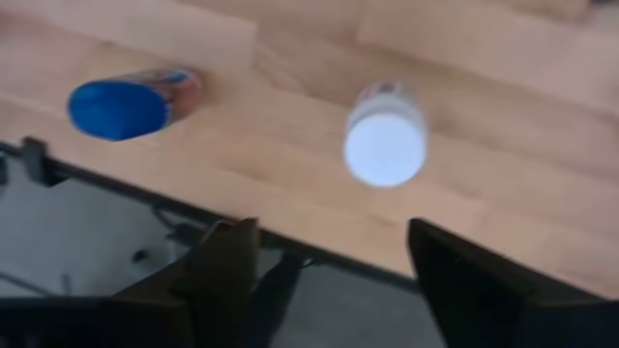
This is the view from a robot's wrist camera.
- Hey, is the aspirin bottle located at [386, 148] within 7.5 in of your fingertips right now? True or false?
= True.
